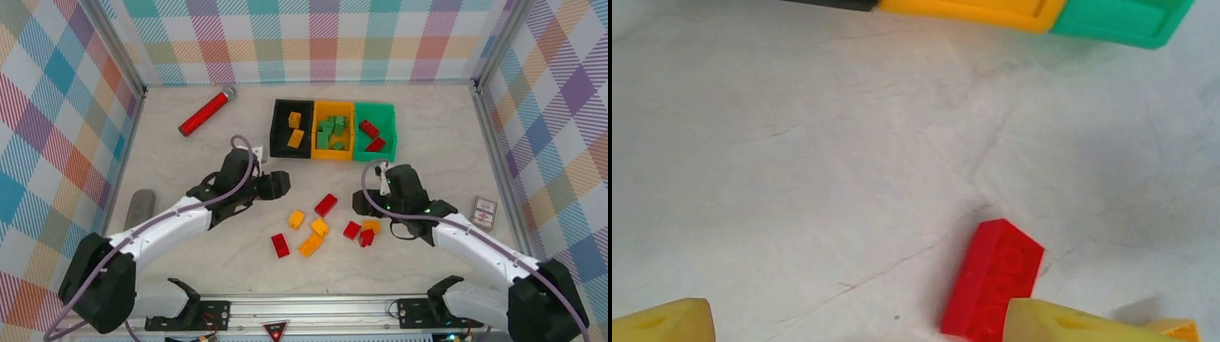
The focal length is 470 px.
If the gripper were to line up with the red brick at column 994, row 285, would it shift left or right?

right

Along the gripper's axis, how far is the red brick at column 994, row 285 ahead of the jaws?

about 10.8 centimetres

